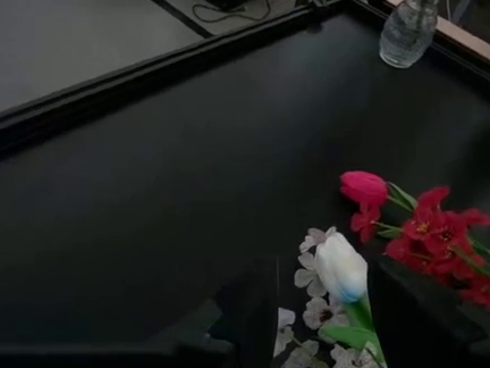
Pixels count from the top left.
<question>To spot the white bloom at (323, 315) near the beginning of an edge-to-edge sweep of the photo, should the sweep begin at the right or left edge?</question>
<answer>Right</answer>
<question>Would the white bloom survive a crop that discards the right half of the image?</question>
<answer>No</answer>
